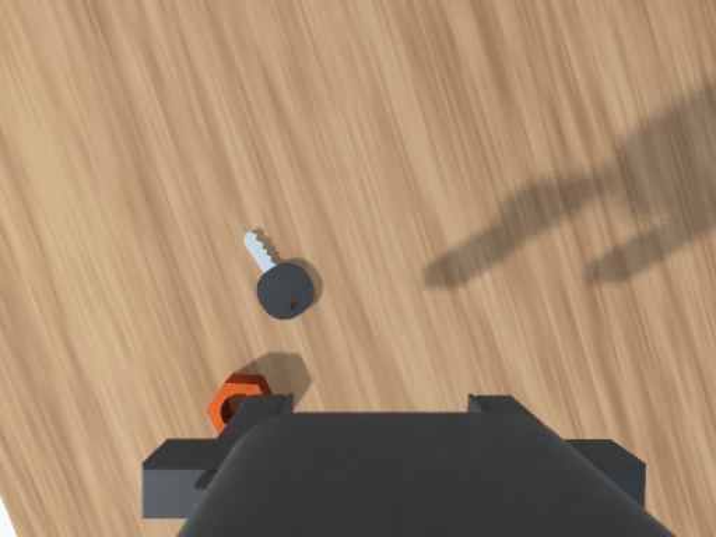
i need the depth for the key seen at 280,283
19 cm
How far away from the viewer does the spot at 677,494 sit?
21 cm
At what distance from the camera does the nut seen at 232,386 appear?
18 cm
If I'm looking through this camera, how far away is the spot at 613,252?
20 cm
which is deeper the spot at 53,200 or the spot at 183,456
The spot at 53,200
